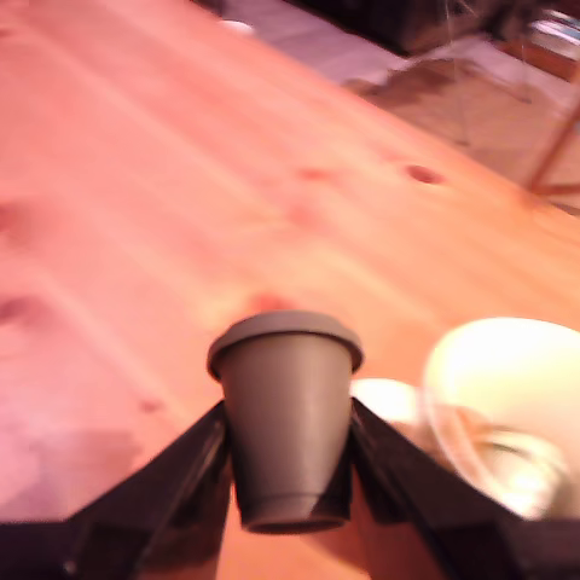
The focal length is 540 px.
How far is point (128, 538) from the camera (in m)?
0.065
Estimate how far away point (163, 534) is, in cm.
7.6
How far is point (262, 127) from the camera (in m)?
0.408
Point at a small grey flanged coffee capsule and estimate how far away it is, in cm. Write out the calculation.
Position in the image: (285, 417)
Opposite edges: (285, 311), (285, 533)
Apparent size = 533 - 311 = 222 px
Actual size ≈ 4.5 cm
Depth = focal length * actual size / apparent size = 540 * 4.5 / 222 = 10.9 cm
